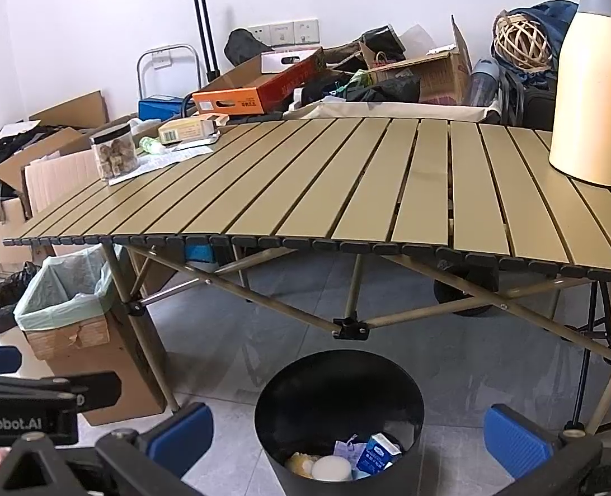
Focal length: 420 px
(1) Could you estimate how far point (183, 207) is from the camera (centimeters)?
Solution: 54.6 centimeters
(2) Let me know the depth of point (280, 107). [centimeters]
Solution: 103.0 centimeters
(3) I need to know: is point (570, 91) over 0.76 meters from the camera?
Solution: no
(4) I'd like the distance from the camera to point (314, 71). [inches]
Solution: 44.0 inches
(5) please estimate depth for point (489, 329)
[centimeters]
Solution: 95.6 centimeters
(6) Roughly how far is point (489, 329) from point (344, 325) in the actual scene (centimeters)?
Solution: 57.2 centimeters
